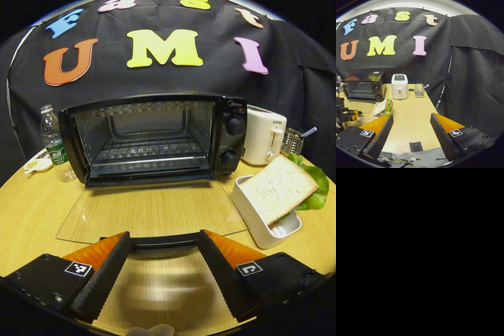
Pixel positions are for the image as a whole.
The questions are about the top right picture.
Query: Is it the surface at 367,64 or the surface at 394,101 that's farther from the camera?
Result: surface at 367,64
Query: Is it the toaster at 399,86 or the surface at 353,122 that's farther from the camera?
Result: toaster at 399,86
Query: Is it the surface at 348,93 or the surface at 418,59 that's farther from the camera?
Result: surface at 418,59
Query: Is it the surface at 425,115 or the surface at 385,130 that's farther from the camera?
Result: surface at 425,115
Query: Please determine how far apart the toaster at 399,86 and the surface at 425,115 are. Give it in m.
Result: 0.296
